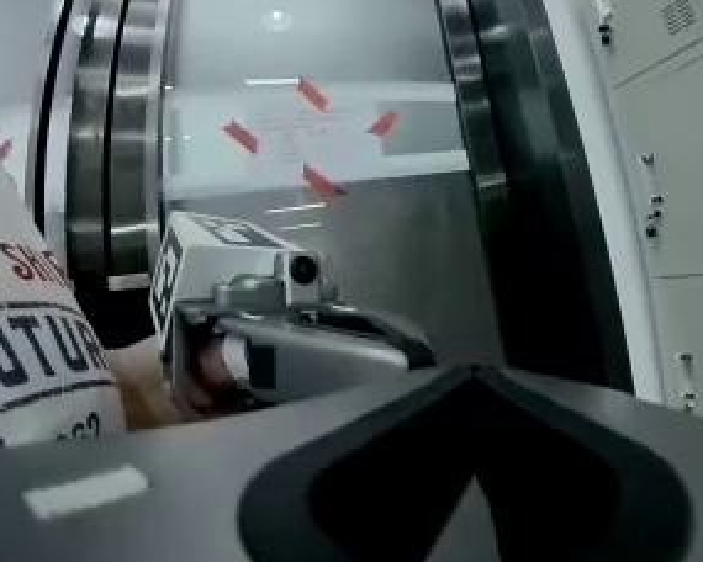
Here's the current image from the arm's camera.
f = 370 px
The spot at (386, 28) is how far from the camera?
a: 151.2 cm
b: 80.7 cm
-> b
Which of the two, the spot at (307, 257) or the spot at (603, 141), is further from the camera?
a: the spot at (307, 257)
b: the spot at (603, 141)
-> b
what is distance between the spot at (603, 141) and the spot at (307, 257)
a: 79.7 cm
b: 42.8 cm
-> a
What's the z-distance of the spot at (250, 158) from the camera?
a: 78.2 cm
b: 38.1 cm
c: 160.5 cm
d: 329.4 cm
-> a
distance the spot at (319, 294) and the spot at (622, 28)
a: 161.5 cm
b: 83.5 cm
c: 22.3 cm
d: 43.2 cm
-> b
